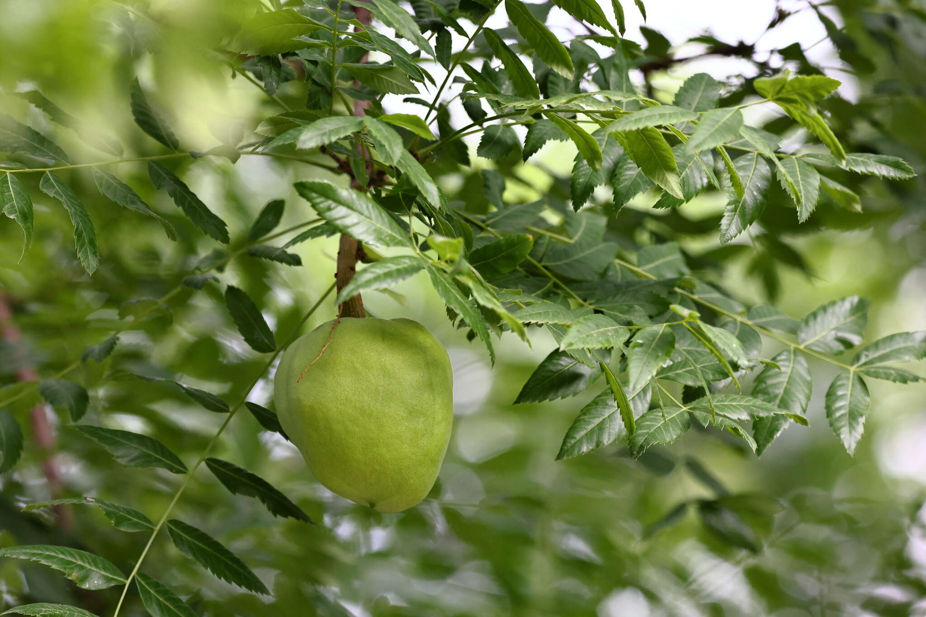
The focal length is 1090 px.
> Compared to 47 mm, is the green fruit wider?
Yes
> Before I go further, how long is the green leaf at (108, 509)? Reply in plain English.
Physically, the green leaf at (108, 509) is about 60 mm in length.
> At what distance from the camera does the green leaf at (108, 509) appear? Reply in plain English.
The green leaf at (108, 509) appears at a camera distance of 496 mm.
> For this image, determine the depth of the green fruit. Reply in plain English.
Relative to the camera, the green fruit sits at a depth of 461 mm.
